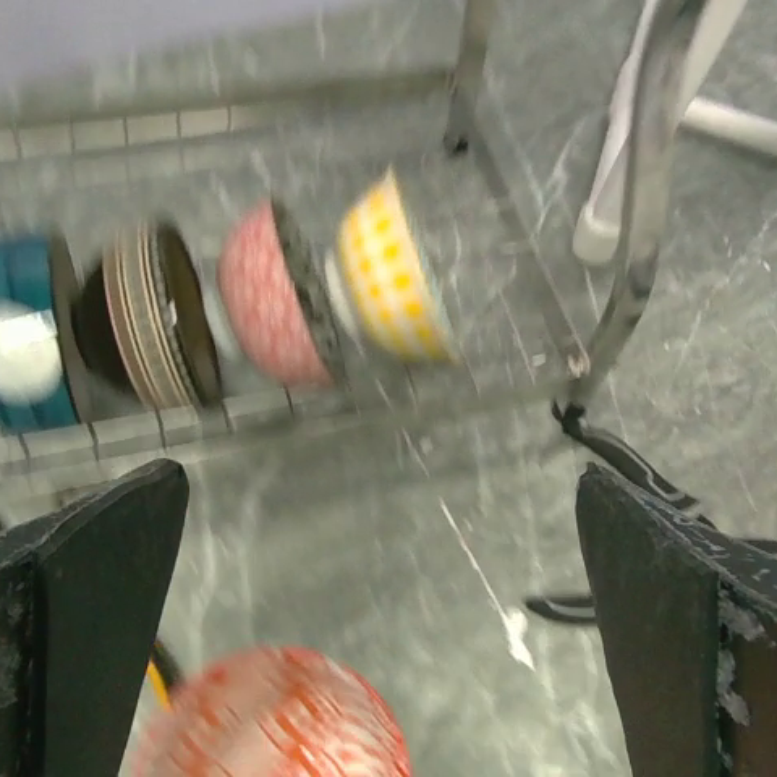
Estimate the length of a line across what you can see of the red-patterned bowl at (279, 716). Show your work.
Actual size ≈ 9.8 cm
Edges: (164, 712), (390, 712)
Size in pixels = 390 - 164 = 226 px
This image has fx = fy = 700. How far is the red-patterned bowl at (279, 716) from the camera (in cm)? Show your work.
Distance from the camera = focal length · actual size / size in pixels = 700 · 9.8 / 226 = 30.4 cm
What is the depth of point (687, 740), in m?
0.091
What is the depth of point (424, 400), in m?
0.485
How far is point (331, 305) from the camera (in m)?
0.404
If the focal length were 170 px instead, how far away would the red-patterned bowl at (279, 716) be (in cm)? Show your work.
Distance from the camera = focal length · actual size / size in pixels = 170 · 9.8 / 226 = 7.4 cm
